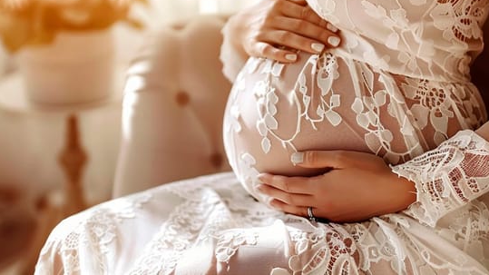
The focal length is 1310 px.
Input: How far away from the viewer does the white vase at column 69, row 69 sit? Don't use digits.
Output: nine feet
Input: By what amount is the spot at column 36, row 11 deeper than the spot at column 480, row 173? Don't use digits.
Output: three feet
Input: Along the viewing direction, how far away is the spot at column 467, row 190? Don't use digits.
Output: five feet
